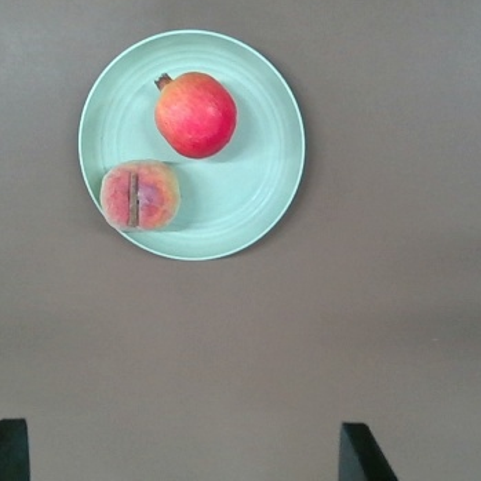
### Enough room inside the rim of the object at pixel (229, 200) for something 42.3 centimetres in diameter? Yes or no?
No.

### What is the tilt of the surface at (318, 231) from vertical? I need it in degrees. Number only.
90

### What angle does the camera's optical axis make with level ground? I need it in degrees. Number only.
77

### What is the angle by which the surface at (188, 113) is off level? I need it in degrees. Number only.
10

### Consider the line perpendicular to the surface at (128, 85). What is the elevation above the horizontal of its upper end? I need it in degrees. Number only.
70

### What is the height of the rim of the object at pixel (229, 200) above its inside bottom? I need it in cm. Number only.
1.7

